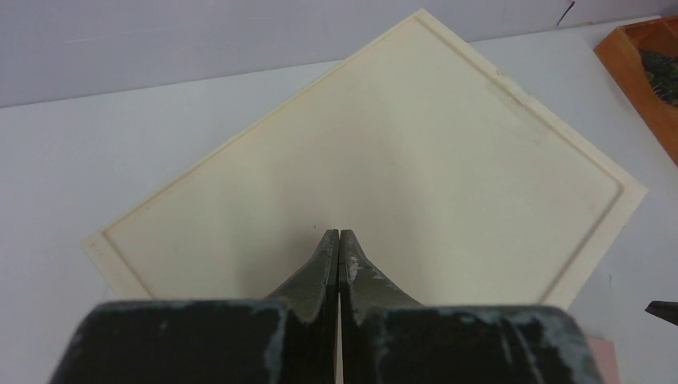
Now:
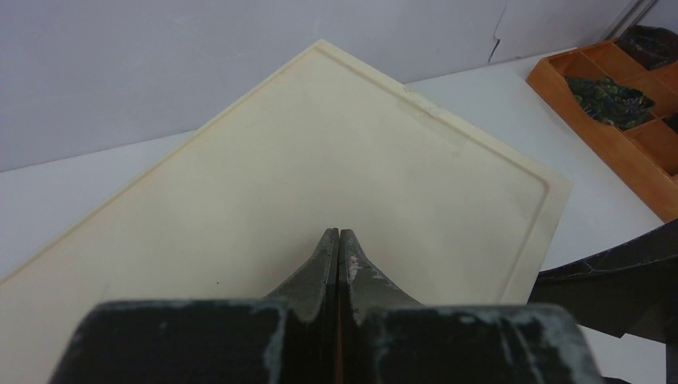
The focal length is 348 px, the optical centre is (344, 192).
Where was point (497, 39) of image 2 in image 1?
[572, 1]
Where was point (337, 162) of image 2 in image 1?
[420, 126]
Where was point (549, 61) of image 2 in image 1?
[625, 30]
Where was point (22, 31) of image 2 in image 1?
out of view
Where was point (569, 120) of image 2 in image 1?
[633, 98]
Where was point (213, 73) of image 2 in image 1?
[282, 17]
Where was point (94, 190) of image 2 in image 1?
[166, 122]
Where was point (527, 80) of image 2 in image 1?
[595, 50]
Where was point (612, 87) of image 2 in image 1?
out of view
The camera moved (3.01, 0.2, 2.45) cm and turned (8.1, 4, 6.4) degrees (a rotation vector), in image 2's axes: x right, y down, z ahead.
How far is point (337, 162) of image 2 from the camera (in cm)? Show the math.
In image 1: (420, 126)
Lens distortion: small
With the camera's turn undone = (420, 126) rotated by (-8.1, -4, -6.4) degrees = (389, 170)
Parallax in x = 389 - 337 = 52 px
Pixels from centre = 389 - 344 = 45 px
Depth = (focal length * move right - pixels from centre * move ahead) / parallax = (348 * 3.01 - 45 * 2.45) / 52 = (1047.48 - 110.25) / 52 = 937.23 / 52 = 18.0 cm
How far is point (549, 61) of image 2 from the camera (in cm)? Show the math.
In image 1: (625, 30)
Lens distortion: small
With the camera's turn undone = (625, 30) rotated by (-8.1, -4, -6.4) degrees = (558, 67)
Parallax in x = 558 - 549 = 9 px, too small to triangulate
Depth: about 56.4 cm
